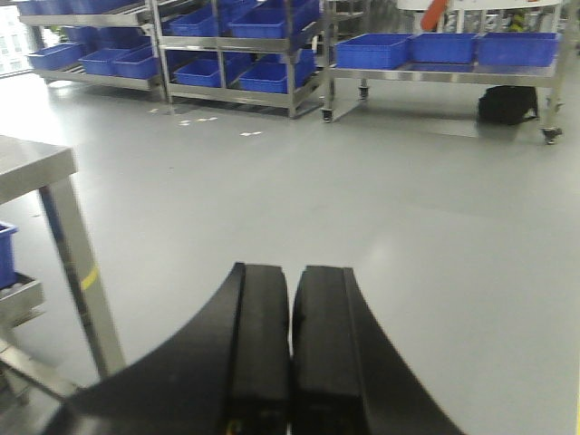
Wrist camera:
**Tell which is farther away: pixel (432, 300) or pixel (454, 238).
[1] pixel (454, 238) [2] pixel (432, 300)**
[1] pixel (454, 238)

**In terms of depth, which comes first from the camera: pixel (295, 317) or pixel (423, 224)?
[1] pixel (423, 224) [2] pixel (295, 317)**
[2] pixel (295, 317)

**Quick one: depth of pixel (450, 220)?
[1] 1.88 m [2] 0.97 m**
[1] 1.88 m

